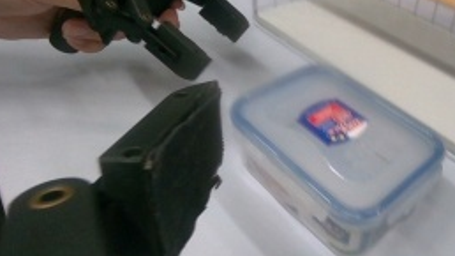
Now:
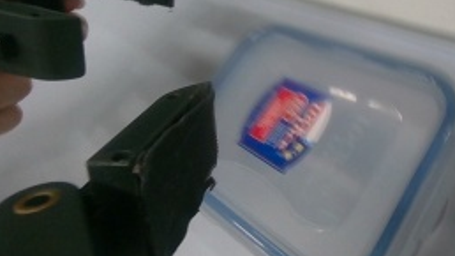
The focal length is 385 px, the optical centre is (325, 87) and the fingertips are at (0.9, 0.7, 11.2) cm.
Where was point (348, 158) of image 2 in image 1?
[372, 153]
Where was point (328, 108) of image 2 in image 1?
[365, 125]
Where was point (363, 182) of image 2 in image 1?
[379, 168]
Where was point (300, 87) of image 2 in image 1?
[347, 107]
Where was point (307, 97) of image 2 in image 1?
[351, 114]
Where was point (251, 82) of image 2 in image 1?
[309, 92]
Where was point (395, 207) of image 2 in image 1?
[395, 188]
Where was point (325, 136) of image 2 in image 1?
[360, 138]
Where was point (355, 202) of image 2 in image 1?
[372, 176]
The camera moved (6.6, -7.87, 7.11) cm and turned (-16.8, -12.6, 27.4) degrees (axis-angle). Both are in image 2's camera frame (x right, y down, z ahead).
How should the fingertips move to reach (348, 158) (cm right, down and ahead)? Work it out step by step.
In image 1: (372, 153)
Lens distortion: small
With the camera's turn undone = (372, 153) rotated by (16.8, 12.6, -27.4) degrees = (459, -8)
Parallax in y = -8 − 158 = -166 px
Pixels from centre = -8 − 87 = -95 px
Depth = (focal length × move down − pixels from centre × move ahead) / parallax = (385 × (-7.87) − (-95) × 7.11) / (-166) = (-3029.95 − (-675.45)) / (-166) = -2354.5 / (-166) = 14.2 cm
Right of the camera = (x − centre x) × depth / focal length = (348 − 325) × 14.2 / 385 = 0.8 cm
Down from the camera = (y − centre y) × depth / focal length = (158 − 87) × 14.2 / 385 = 2.6 cm
Offset = (right, down, depth) − fingertips = (0.8, 2.6, 14.2) − (0.9, 0.7, 11.2) = (-0.1, 1.9, 3.0) cm
Between the fingers? no
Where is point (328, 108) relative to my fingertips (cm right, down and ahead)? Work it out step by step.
In image 1: (365, 125)
Lens distortion: small
With the camera's turn undone = (365, 125) rotated by (16.8, 12.6, -27.4) degrees = (440, -32)
Parallax in y = -32 − 108 = -140 px
Pixels from centre = -32 − 87 = -119 px
Depth = (focal length × move down − pixels from centre × move ahead) / parallax = (385 × (-7.87) − (-119) × 7.11) / (-140) = (-3029.95 − (-846.09)) / (-140) = -2183.86 / (-140) = 15.6 cm
Right of the camera = (x − centre x) × depth / focal length = (328 − 325) × 15.6 / 385 = 0.1 cm
Down from the camera = (y − centre y) × depth / focal length = (108 − 87) × 15.6 / 385 = 0.9 cm
Offset = (right, down, depth) − fingertips = (0.1, 0.9, 15.6) − (0.9, 0.7, 11.2) = (-0.8, 0.2, 4.4) cm
Between the fingers? no
